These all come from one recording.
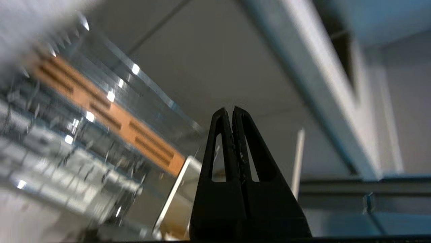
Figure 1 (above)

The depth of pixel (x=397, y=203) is 49.1 centimetres.
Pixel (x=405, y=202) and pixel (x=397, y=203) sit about 1.3 centimetres from each other.
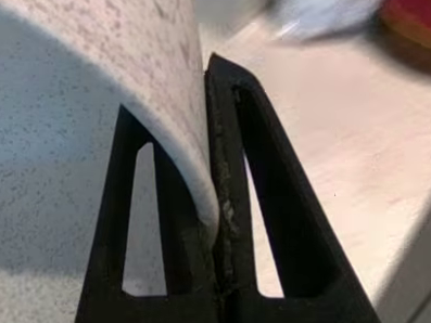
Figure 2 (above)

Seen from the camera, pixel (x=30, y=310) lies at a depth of 18.6 centimetres.
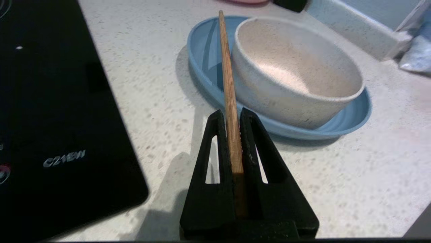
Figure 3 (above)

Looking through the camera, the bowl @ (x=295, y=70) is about 25.1 centimetres away.
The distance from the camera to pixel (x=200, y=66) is 22.7 centimetres.
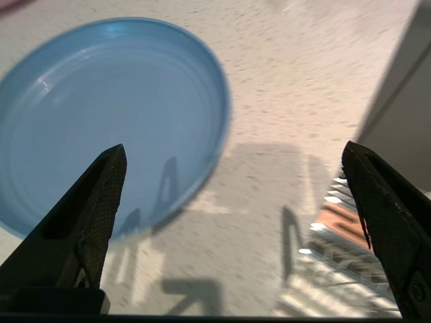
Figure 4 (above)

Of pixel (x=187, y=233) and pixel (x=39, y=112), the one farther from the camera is pixel (x=39, y=112).
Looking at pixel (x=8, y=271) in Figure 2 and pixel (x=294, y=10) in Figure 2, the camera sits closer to pixel (x=8, y=271) in Figure 2.
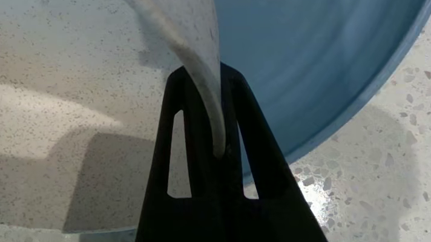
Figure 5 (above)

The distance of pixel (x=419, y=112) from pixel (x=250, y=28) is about 7.4 centimetres.
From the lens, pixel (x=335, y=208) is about 15.5 centimetres away.
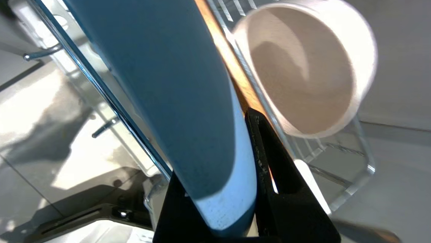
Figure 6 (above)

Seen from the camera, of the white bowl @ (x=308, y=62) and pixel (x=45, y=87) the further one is pixel (x=45, y=87).
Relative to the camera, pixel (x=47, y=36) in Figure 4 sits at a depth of 34.6 centimetres.
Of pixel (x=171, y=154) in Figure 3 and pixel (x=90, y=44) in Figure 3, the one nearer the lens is pixel (x=171, y=154) in Figure 3.
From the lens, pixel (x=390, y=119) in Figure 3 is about 25.9 centimetres away.
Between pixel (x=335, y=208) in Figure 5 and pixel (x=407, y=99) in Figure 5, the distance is 5.3 centimetres.
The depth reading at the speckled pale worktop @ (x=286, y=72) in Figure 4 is 26.4 centimetres.
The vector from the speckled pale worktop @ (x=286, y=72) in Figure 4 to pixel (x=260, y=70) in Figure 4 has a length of 2.3 centimetres.
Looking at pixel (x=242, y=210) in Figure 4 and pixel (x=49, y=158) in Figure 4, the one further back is pixel (x=49, y=158) in Figure 4.
